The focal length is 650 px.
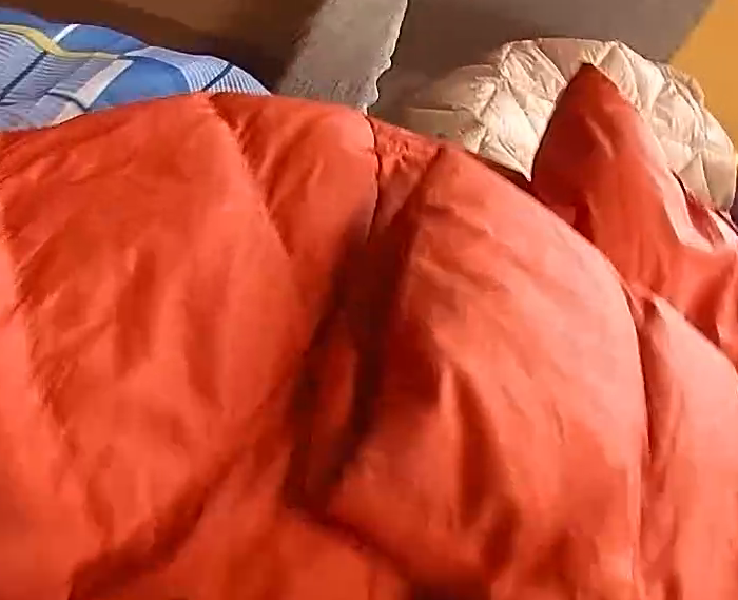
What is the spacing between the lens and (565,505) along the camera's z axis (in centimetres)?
12.6

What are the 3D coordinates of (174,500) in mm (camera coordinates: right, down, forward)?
(-39, 37, 118)

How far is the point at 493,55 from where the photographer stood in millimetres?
622

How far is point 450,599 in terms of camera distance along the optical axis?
12.8 cm

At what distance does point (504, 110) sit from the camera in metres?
0.580

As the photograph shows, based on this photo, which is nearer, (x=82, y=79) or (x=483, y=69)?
(x=82, y=79)

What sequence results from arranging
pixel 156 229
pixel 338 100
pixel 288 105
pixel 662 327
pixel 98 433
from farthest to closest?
pixel 338 100
pixel 288 105
pixel 662 327
pixel 156 229
pixel 98 433

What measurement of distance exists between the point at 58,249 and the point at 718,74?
916 mm

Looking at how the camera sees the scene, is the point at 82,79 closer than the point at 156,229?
No

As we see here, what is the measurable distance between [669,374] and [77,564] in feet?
0.518

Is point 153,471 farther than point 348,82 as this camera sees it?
No

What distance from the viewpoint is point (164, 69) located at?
0.256 meters

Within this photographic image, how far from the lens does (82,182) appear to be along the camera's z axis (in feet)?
0.529

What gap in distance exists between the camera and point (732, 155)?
2.429 ft

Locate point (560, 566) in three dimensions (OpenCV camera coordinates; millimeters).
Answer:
(40, 55, 123)

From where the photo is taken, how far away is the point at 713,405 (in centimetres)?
17.4

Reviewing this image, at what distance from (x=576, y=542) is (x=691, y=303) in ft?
0.486

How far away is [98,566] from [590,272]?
145mm

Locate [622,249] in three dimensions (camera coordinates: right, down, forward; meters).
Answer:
(0.091, -0.021, 0.222)

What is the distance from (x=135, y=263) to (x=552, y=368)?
0.100 metres

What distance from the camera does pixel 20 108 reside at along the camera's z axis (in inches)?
8.23

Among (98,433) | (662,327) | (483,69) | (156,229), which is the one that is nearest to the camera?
(98,433)

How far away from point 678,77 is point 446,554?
857 mm
